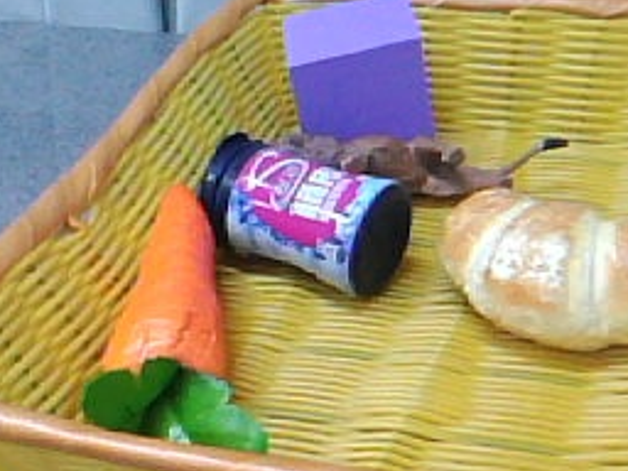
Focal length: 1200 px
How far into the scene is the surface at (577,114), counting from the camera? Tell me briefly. Maybe 0.620 m.
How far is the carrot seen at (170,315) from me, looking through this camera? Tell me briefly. Roughly 0.396 m.
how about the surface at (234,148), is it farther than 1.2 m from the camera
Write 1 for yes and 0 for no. 0
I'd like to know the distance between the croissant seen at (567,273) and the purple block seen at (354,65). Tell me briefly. Straight line: 0.158 m.
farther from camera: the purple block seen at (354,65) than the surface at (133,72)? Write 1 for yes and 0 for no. 0
